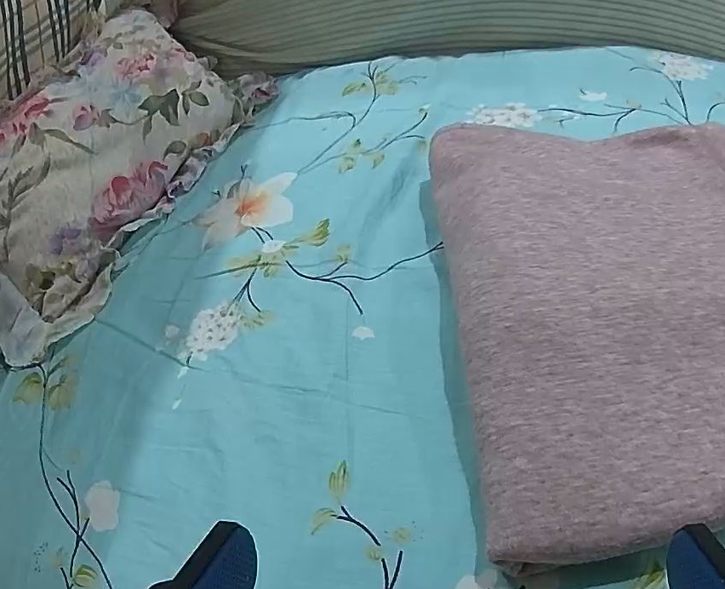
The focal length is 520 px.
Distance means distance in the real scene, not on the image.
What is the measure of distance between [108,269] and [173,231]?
71 millimetres

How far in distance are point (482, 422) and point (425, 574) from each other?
0.226ft

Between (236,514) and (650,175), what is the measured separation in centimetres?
32.9

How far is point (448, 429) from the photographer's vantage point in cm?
24.8

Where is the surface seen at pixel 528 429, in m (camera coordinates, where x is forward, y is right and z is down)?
(0.198, 0.066, 0.053)

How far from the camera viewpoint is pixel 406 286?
338mm

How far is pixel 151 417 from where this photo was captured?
301 mm

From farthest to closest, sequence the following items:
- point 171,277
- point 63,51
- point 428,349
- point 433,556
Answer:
point 63,51, point 171,277, point 428,349, point 433,556

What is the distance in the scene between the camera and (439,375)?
10.83 inches

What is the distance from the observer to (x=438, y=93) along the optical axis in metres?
0.524

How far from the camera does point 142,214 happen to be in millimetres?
496

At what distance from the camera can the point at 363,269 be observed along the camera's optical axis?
1.180ft

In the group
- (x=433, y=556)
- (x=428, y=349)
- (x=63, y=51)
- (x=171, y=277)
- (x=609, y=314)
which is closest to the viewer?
(x=433, y=556)

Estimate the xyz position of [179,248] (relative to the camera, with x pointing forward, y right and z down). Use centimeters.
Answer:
(44.6, -16.2, -4.4)

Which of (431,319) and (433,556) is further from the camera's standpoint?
(431,319)

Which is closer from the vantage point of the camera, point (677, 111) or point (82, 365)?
point (82, 365)

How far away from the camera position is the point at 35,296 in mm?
414

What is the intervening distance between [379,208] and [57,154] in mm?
311

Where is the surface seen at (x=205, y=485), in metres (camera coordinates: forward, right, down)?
(0.254, -0.085, 0.095)

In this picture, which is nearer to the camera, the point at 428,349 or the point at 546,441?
the point at 546,441

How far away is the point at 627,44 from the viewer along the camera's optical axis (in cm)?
52.1

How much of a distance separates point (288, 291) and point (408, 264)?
8.4cm

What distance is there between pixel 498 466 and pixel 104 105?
51.0 centimetres
